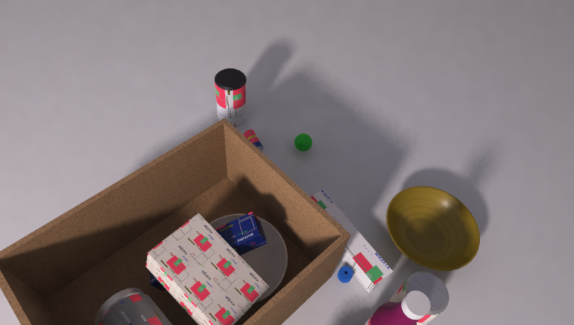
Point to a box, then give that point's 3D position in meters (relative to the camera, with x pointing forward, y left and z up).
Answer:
[357, 248], at (0.736, -0.126, -0.155)

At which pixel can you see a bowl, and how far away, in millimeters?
(432, 228), 813 millimeters

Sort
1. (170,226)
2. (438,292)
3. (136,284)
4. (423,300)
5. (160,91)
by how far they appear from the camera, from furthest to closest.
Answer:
(160,91) > (170,226) > (136,284) > (438,292) > (423,300)

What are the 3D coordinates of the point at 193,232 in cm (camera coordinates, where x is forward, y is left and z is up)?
(62.0, 14.2, -10.6)

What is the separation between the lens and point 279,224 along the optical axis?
775mm

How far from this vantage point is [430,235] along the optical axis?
80.3 centimetres

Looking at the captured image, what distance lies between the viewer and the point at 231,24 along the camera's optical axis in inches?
45.36

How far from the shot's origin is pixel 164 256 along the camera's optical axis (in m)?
0.587

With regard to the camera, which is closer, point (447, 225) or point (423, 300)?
point (423, 300)

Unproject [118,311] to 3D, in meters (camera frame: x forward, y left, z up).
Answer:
(0.581, 0.240, -0.212)

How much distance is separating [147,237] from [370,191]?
0.453m

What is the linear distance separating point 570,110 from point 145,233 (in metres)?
1.073

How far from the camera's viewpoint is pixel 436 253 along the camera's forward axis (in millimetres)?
781

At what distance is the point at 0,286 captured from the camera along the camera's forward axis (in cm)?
52.4

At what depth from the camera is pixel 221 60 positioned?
1.061 metres

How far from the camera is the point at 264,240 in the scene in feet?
2.146

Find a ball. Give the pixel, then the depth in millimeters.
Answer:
(303, 142), 876 millimeters

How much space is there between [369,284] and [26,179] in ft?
2.268

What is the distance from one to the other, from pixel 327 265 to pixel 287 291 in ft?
0.348

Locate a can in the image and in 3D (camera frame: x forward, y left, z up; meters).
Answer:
(231,95), at (0.848, 0.116, 0.138)

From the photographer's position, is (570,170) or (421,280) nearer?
(421,280)
